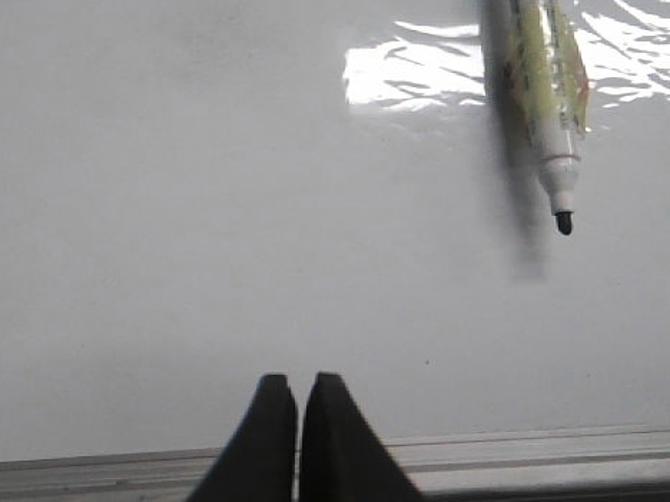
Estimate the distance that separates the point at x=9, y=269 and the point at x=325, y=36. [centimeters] 14.5 cm
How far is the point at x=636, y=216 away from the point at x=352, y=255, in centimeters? 10.3 cm
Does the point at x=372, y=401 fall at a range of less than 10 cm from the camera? No
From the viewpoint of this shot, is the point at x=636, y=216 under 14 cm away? No
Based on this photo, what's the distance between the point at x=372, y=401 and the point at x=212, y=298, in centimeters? 6.5 cm
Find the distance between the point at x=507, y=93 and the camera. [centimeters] 27.0 cm
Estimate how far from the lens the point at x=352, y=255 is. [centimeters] 25.2 cm
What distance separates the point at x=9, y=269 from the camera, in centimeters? 24.3 cm
